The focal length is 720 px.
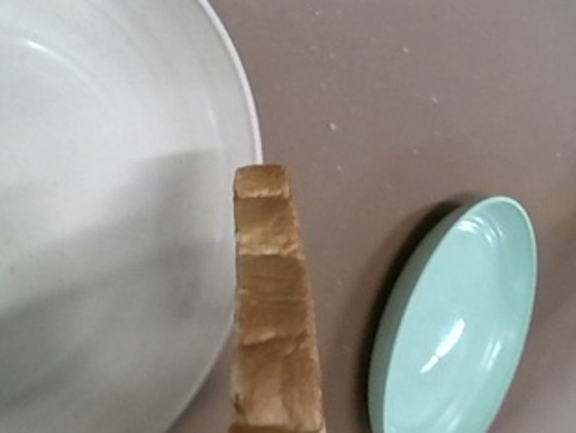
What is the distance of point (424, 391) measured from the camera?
1.597 feet

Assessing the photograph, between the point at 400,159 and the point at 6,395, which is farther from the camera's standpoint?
the point at 400,159

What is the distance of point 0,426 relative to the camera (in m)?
0.240

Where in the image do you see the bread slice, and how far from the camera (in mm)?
[276,358], 141 mm

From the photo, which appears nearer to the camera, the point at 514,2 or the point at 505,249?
the point at 514,2

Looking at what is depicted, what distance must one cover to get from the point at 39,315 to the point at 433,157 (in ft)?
0.879

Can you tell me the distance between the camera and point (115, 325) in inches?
10.64

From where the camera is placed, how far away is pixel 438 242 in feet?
1.383

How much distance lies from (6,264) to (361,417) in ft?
0.894

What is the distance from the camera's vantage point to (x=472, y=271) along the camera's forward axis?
1.620ft

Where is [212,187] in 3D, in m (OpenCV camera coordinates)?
(-0.030, -0.012, 0.289)

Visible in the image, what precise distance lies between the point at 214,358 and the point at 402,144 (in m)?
0.174

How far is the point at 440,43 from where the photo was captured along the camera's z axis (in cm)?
41.4

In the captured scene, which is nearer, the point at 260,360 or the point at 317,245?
the point at 260,360

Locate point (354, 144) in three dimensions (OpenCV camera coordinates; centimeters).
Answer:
(3.5, -3.7, 37.1)

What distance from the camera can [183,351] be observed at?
294 millimetres

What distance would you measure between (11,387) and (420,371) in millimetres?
298

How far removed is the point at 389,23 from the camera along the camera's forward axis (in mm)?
371
